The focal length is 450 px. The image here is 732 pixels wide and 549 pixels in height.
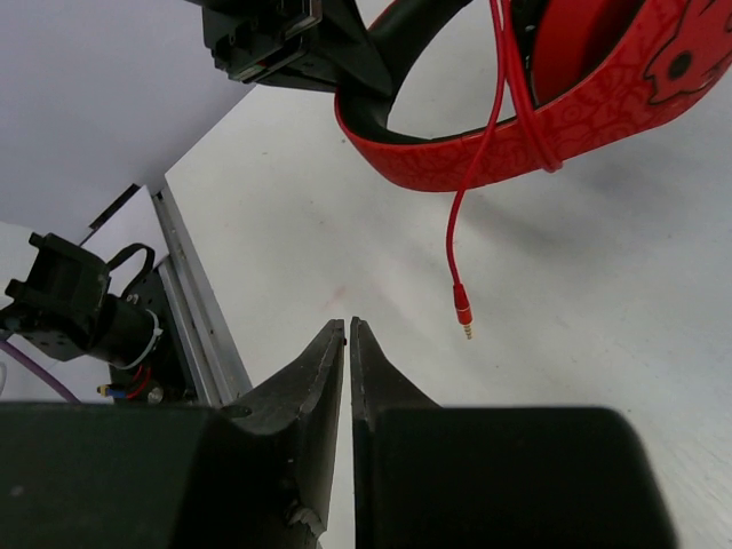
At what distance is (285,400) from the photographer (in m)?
0.080

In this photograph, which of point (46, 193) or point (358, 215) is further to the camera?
point (46, 193)

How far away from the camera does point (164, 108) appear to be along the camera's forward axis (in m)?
0.633

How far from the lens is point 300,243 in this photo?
0.435 meters

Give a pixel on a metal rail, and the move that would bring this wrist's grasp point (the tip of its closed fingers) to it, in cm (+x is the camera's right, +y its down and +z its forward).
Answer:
(200, 302), offset (-17.4, 0.6, 33.6)

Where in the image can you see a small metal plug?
[463,315]

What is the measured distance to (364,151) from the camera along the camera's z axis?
0.222 meters

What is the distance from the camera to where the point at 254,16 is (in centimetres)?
20.3

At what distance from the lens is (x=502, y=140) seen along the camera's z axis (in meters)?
0.175

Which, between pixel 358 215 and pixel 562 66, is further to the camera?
pixel 358 215

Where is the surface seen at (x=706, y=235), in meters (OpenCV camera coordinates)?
(0.200, -0.027, 0.261)

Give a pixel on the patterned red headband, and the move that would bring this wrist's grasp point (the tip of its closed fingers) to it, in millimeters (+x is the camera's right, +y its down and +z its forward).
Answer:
(480, 160), offset (53, -66, 34)

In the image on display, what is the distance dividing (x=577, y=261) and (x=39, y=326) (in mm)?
407

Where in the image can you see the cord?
(452, 220)

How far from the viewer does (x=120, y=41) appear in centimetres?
56.5

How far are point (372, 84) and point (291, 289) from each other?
209 millimetres

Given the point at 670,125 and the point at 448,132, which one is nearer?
the point at 670,125

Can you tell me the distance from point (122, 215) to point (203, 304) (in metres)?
0.283

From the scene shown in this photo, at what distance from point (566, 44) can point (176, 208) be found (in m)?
0.563

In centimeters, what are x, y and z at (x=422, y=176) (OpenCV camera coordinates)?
(2.6, -4.8, 20.7)

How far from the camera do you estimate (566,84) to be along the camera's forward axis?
0.571ft
